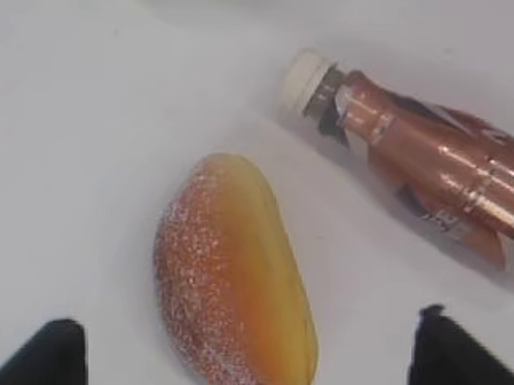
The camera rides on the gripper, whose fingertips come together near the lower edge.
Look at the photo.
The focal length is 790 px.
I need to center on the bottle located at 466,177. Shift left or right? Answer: right
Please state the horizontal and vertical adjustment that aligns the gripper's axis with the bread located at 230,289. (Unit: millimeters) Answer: left 5, then down 92
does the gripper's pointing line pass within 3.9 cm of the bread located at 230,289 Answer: No
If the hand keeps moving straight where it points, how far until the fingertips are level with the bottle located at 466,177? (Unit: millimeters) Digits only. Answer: 244
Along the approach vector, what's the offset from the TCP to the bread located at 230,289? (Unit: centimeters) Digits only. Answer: 18.5
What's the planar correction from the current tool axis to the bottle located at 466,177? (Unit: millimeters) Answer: right 105, then down 65
